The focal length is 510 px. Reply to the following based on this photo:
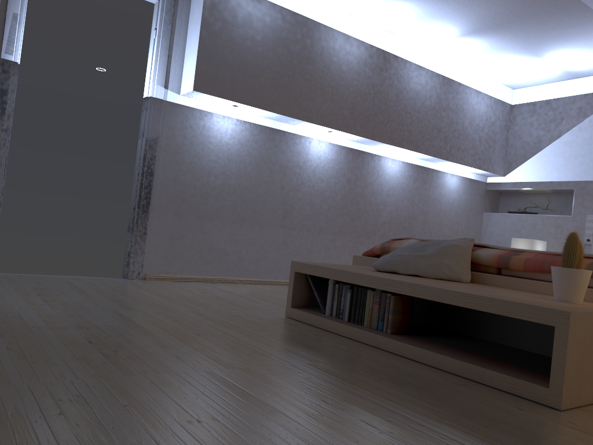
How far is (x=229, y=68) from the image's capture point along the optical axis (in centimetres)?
377

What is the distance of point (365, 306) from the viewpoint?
2.42 metres

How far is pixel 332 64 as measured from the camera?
4331mm

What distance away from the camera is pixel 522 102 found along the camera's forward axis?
5.80 metres

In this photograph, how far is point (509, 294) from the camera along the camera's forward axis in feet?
6.83

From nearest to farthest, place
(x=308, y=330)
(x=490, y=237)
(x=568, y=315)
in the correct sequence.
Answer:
(x=568, y=315)
(x=308, y=330)
(x=490, y=237)

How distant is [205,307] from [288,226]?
1723 millimetres

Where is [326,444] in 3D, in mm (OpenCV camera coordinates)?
(65, 485, 1125)

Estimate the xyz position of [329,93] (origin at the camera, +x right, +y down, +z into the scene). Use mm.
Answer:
(276, -1085, 4326)

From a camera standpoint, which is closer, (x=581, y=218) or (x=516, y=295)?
(x=516, y=295)

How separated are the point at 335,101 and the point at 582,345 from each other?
313cm

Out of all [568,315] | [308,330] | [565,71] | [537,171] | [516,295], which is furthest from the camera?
[537,171]

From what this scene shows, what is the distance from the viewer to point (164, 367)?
1570mm

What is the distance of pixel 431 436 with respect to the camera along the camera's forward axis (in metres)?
1.24

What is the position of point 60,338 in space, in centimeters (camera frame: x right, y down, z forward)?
(-82, 40, 178)

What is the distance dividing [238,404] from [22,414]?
49 cm

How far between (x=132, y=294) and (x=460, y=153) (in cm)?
377

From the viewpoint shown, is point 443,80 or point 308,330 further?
point 443,80

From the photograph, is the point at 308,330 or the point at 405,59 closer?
the point at 308,330

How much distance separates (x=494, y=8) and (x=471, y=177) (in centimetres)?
223

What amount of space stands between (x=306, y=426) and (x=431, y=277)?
4.90 ft

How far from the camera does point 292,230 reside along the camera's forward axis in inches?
175

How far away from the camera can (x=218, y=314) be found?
2.62m
